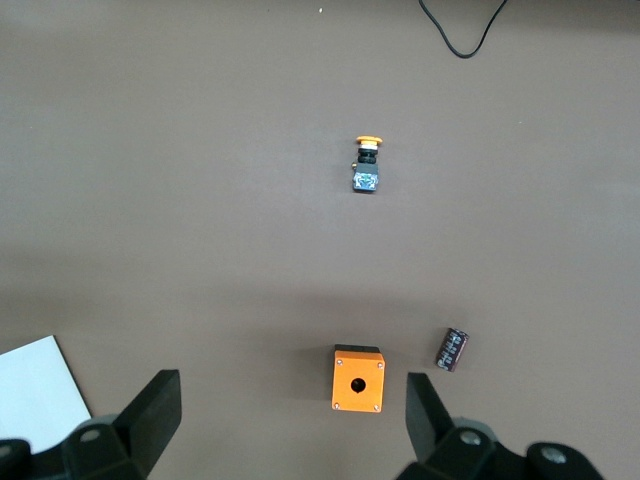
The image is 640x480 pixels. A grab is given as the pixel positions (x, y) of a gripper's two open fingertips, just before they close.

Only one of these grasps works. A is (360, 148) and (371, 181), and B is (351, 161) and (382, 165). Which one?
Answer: B

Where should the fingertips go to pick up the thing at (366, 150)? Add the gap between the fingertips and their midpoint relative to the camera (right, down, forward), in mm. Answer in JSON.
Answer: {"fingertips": [[348, 163], [383, 166]], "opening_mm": 54, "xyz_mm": [67, -118, 597]}

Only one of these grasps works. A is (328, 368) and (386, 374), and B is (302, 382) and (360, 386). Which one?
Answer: A

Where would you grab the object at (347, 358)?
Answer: [[327, 374], [385, 378]]

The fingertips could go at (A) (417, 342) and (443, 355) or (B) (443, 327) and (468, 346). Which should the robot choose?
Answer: B

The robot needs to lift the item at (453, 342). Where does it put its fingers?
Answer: [[430, 340], [469, 354]]

